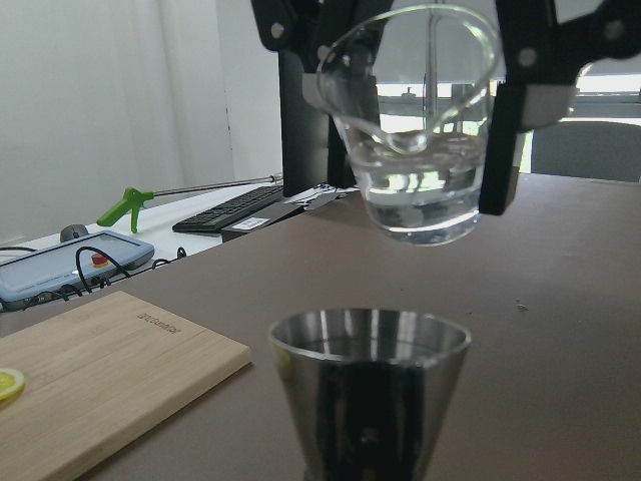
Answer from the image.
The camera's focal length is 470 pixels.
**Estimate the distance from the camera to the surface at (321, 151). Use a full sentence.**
In this image, the depth of the surface at (321, 151) is roughly 107 centimetres.

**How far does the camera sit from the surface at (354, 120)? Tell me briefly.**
The surface at (354, 120) sits 14 centimetres from the camera.

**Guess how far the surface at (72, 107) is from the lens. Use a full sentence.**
From where the picture was taken, the surface at (72, 107) is about 239 centimetres away.

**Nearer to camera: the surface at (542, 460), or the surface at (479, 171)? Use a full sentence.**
In the comparison between the surface at (542, 460) and the surface at (479, 171), the closer to the camera is the surface at (479, 171).

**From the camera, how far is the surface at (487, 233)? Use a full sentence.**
The distance from the camera to the surface at (487, 233) is 79 centimetres.

